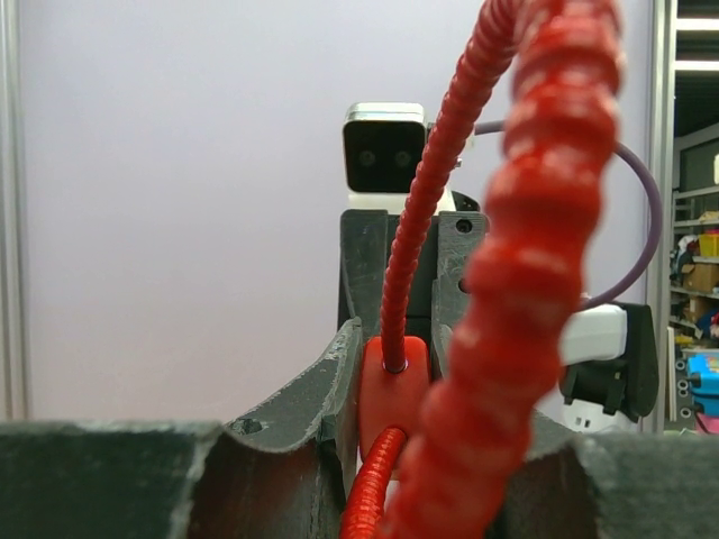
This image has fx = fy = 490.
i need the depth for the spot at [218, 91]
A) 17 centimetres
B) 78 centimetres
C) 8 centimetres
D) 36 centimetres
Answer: B
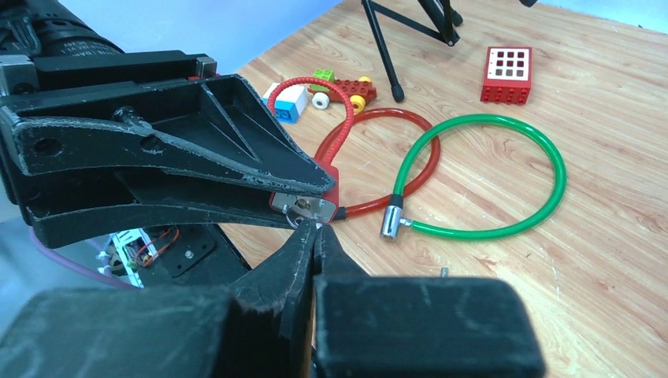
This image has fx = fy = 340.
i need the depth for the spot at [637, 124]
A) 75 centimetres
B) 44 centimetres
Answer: B
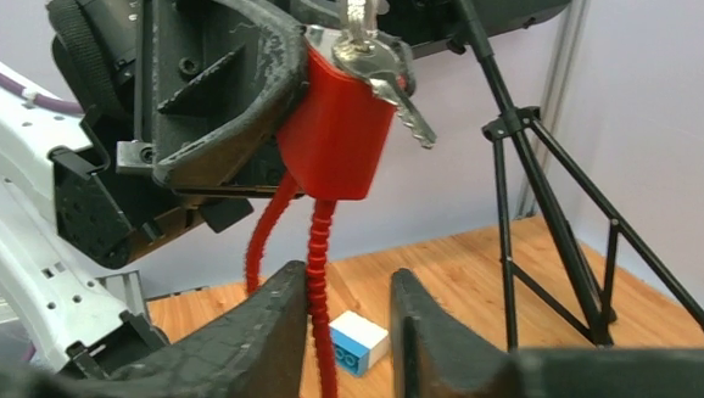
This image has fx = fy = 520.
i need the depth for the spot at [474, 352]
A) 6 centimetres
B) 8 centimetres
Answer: B
